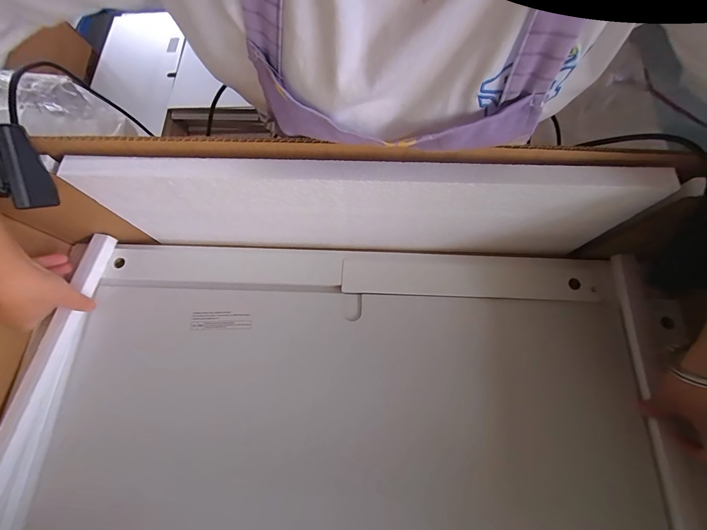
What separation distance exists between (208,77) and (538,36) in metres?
1.500

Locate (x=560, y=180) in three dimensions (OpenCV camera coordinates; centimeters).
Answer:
(18.8, -7.7, 27.3)

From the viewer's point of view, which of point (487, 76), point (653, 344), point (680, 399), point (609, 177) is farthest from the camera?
point (653, 344)

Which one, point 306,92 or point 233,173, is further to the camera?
point 233,173

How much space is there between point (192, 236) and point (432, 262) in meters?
0.321

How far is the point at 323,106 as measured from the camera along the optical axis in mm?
207

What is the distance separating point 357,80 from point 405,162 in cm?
10.5

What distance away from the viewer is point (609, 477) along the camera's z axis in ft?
1.149

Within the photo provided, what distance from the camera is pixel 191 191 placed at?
0.995ft

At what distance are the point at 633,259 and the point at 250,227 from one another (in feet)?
1.587

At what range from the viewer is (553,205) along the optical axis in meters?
0.301

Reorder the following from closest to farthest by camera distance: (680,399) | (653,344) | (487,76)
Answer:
1. (487,76)
2. (680,399)
3. (653,344)

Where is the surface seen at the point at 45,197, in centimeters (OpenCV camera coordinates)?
(-28.7, -6.3, 28.1)

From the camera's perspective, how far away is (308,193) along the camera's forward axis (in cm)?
29.9

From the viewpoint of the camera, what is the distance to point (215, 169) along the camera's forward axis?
283mm

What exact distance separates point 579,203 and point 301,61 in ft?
0.936

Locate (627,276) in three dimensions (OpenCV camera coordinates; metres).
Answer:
(0.347, 0.014, 0.381)

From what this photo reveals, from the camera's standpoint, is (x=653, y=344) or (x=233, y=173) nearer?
(x=233, y=173)

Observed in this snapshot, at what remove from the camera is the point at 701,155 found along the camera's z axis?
27.0 cm

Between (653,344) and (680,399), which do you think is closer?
(680,399)

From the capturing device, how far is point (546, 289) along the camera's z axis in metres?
0.390

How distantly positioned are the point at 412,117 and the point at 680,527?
18.73 inches

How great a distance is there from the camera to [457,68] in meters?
0.190
